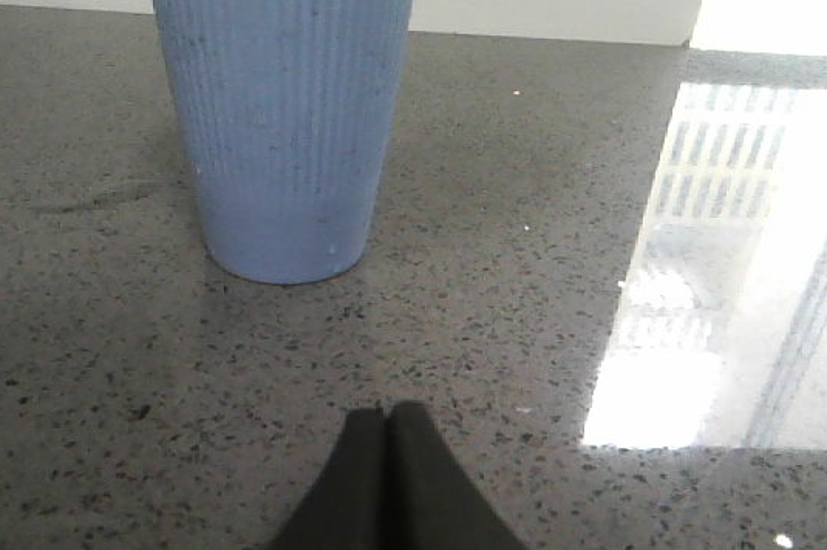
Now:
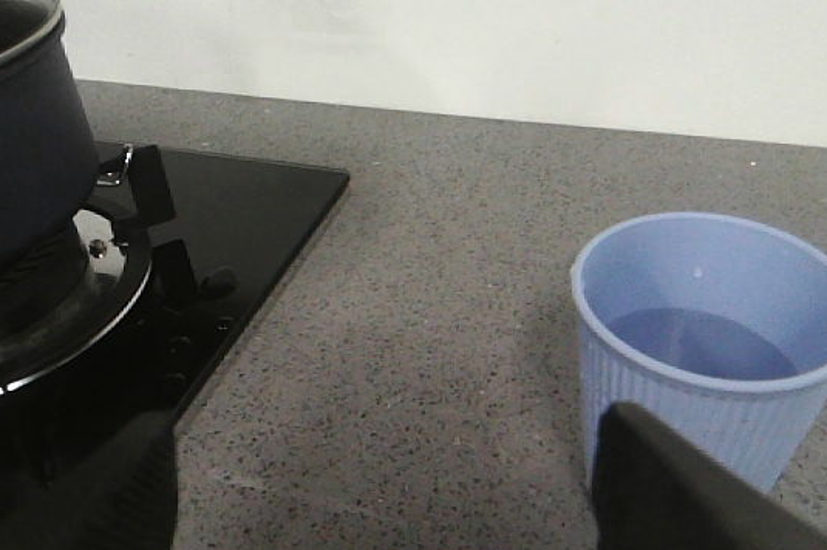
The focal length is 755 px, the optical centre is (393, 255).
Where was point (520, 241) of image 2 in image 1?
[151, 89]
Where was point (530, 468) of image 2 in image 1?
[142, 235]
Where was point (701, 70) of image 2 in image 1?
out of view
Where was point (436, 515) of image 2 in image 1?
[16, 279]
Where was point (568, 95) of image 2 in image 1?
out of view
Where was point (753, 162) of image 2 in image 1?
hidden
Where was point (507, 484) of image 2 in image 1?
[113, 249]
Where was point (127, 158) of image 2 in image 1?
out of view
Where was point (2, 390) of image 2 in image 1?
out of view
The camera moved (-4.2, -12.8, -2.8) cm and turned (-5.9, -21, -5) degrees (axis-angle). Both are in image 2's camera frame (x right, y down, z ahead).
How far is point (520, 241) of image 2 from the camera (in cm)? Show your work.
Same point in image 1: (151, 89)
Lens distortion: small
With the camera's turn undone = (151, 89) rotated by (5.9, 21, 5) degrees = (451, 6)
Parallax in y = 6 - 241 = -235 px
Pixels from centre = 6 - 255 = -249 px
Depth = (focal length * move down - pixels from centre * move ahead) / parallax = (755 * (-12.8) - (-249) * (-2.8)) / (-235) = (-9664 - 697.2) / (-235) = -10361.2 / (-235) = 44.1 cm
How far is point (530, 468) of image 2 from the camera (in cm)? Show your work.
Same point in image 1: (142, 235)
Lens distortion: small
With the camera's turn undone = (142, 235) rotated by (5.9, 21, 5) degrees = (432, 150)
Parallax in y = 150 - 468 = -318 px
Pixels from centre = 150 - 255 = -105 px
Depth = (focal length * move down - pixels from centre * move ahead) / parallax = (755 * (-12.8) - (-105) * (-2.8)) / (-318) = (-9664 - 294) / (-318) = -9958 / (-318) = 31.3 cm
